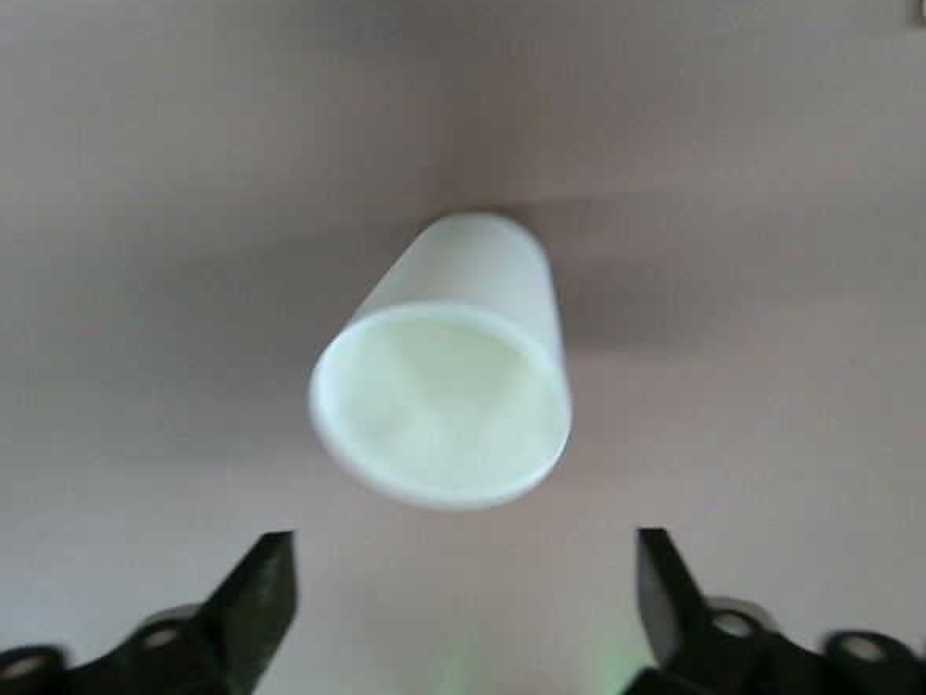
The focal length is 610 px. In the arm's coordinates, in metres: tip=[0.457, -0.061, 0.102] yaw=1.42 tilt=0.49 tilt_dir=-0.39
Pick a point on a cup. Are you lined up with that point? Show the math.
Cup: pixel (456, 439)
Where the gripper would land: (484, 446)
Offset right in the picture: about -0.009 m
Offset up in the picture: about 0.000 m
Picture right, in the arm's axes = (cos(yaw), sin(yaw)) = (cos(1.42), sin(1.42)) = (0.150, 0.989)
Picture up, in the arm's axes = (-sin(yaw), cos(yaw)) = (-0.989, 0.150)
Move = offset right * picture right + offset up * picture up = -0.009 * (0.150, 0.989) + 0.000 * (-0.989, 0.150) = (-0.001, -0.009) m
New position = tip + move = (0.457, -0.061) + (-0.001, -0.009) = (0.456, -0.070) m
Distance to move = sqrt((-0.001)^2 + (-0.009)^2) = 0.009 m
Lined up (within 0.02 m)? 0.009 < 0.02, so yes
